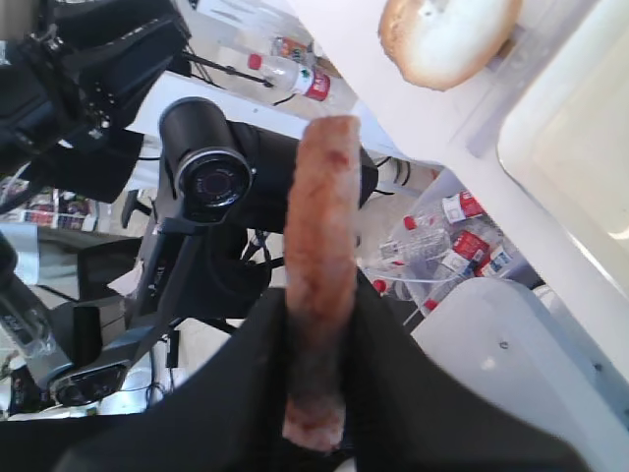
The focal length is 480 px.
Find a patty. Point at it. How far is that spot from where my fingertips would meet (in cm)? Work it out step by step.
Where the fingertips would meet: pixel (315, 319), depth: about 12.2 cm
Patty: pixel (320, 225), depth: about 10.1 cm
Forward = object depth - fingertip depth = 10.1 - 12.2 = -2.1 cm
Right of the fingertips: about 0.1 cm
Down from the fingertips: about -2.4 cm
Distance = sqrt(forward^2 + right^2 + down^2) = sqrt((-2.1)^2 + 0.1^2 + (-2.4)^2) = 3.2 cm
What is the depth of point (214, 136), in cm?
40.3
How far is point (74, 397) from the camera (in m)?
0.505
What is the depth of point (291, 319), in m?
0.105
